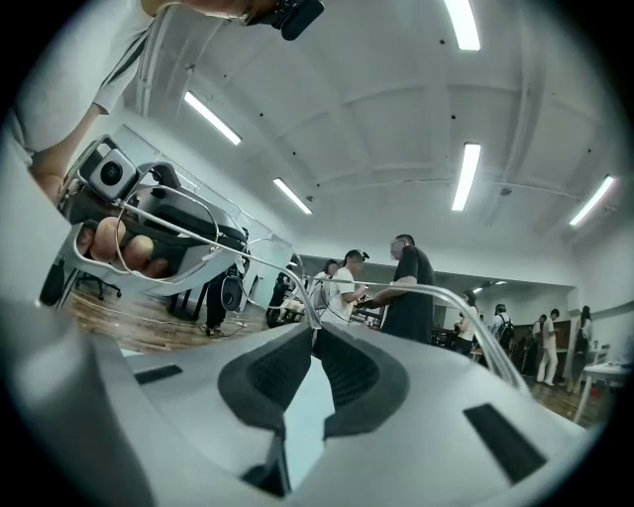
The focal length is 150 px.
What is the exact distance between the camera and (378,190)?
326.9cm

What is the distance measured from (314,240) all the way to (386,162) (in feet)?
9.955

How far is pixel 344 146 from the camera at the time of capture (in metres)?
2.567

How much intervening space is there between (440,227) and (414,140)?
1962 mm

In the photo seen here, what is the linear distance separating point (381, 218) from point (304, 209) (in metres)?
2.031

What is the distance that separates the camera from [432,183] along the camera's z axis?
2.434 metres

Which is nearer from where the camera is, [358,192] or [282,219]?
[358,192]

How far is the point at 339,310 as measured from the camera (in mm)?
1492

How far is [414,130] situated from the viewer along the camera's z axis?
5.764ft

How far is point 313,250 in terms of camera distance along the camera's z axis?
4717 millimetres

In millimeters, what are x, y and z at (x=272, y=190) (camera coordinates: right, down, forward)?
(-1345, -1887, 4353)

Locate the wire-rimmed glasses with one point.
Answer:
(435, 288)

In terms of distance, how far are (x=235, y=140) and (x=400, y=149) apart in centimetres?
291.5

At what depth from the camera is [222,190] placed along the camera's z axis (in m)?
3.267

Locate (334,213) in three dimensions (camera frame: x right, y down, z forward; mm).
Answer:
(582, -1239, 4753)

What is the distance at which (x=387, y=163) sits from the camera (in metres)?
2.598

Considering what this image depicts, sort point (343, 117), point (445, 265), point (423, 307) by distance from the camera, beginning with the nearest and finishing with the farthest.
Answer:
point (423, 307), point (343, 117), point (445, 265)

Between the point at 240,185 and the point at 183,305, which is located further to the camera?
the point at 240,185
